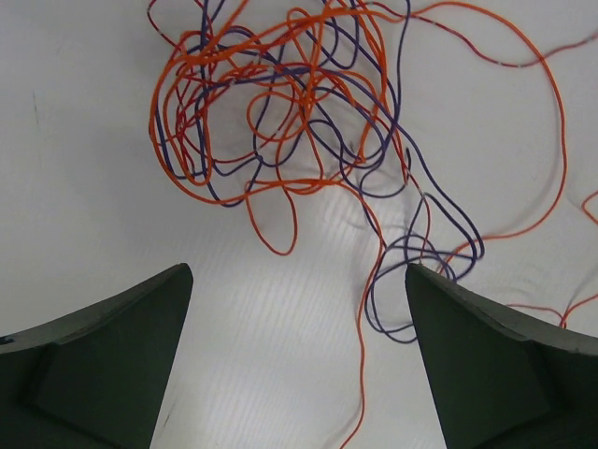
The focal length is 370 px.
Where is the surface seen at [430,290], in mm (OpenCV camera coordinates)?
(48, 19, 121)

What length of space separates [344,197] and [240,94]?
0.090 metres

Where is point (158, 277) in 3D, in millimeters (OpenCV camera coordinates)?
(-45, 15, 125)

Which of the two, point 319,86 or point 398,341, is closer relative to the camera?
point 319,86

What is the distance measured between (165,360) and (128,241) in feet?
0.422

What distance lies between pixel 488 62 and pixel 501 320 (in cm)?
20.5

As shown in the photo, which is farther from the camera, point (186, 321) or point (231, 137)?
point (186, 321)

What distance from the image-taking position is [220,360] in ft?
0.847

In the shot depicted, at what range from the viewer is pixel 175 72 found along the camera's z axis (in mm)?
208

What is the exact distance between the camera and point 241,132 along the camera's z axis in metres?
0.220

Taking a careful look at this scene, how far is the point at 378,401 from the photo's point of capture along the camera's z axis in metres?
0.279

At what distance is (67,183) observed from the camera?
8.62 inches

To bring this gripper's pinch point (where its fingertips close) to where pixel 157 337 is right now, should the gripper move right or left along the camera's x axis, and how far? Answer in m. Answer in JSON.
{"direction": "left", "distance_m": 0.040}

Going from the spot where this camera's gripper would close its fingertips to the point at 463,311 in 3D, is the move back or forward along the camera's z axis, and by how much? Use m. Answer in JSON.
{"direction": "back", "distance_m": 0.055}

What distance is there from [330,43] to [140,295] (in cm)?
18.2

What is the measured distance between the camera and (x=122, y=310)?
0.315 ft

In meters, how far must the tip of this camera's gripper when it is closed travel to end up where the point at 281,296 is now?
0.103

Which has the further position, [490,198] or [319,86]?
[490,198]

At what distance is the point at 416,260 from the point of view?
0.827 feet

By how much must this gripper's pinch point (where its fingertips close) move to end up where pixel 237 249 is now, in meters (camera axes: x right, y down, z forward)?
(-0.032, -0.007, 0.089)

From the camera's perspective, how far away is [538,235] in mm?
256

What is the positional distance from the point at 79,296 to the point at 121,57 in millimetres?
150

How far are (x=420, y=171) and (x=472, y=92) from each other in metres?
0.060

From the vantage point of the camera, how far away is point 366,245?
0.246 metres

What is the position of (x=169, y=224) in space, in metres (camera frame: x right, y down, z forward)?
(-0.075, -0.006, 0.230)
